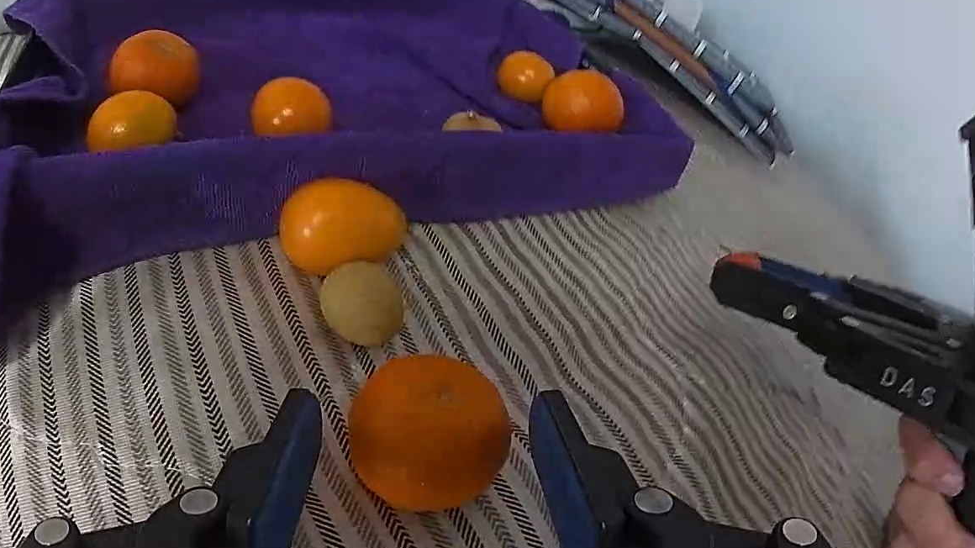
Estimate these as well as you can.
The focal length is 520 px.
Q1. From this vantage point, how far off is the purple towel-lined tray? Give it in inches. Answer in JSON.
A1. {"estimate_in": 6.4}

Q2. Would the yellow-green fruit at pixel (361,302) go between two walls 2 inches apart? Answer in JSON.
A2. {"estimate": true}

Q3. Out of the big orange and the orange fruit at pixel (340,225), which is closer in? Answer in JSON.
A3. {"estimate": "big orange"}

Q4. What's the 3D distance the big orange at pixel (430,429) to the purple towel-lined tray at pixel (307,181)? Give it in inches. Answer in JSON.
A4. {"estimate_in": 3.6}

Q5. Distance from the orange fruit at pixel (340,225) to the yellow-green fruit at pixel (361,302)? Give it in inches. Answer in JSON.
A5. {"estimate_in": 1.0}

